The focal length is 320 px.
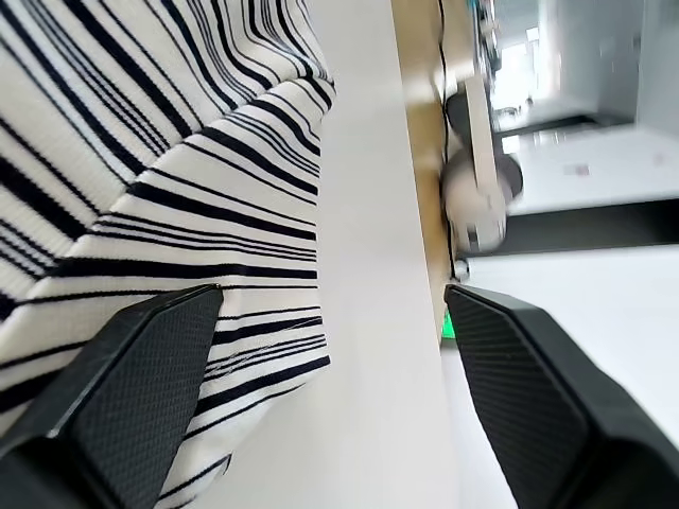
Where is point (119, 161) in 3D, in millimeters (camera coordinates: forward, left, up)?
(82, 55, 28)

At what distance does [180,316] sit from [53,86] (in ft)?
0.198

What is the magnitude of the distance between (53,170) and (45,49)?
2.8 cm

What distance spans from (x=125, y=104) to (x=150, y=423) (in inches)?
3.08

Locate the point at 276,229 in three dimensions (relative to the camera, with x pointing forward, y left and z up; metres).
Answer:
(0.132, 0.025, 0.018)

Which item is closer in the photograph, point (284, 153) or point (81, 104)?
point (81, 104)

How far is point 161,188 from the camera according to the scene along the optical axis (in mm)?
89

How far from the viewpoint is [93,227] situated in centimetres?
7.7

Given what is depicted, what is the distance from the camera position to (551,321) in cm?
6.5

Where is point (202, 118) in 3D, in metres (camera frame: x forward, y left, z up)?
(0.102, 0.043, 0.049)

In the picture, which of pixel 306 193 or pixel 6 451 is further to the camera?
pixel 306 193

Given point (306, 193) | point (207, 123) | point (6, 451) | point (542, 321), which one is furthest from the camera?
point (306, 193)

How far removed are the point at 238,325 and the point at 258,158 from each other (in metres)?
0.062

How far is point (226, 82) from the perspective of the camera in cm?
11.1

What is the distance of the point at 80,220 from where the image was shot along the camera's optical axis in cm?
7.5

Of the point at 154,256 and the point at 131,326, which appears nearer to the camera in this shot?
the point at 131,326

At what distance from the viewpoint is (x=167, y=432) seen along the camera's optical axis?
0.071 meters

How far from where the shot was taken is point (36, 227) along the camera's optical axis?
6.8cm

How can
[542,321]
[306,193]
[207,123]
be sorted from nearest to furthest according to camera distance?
[542,321]
[207,123]
[306,193]

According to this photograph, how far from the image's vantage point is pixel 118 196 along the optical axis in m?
0.081

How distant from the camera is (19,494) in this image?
44 mm

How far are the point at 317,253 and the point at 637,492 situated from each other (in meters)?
0.135

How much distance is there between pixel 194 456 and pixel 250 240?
0.230ft
